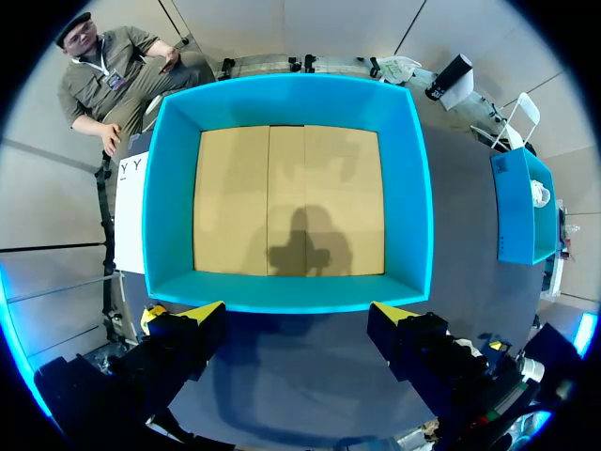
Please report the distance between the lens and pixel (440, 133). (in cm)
Its depth is about 34.6 cm.
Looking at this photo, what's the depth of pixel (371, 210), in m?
0.340 m from the camera.
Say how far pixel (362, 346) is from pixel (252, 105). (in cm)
They're about 49.4 cm apart.
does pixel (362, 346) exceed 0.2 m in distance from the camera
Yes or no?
Yes
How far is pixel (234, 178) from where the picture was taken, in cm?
The camera is 33.8 cm from pixel (234, 178).
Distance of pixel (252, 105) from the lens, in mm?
Approximately 270 mm.
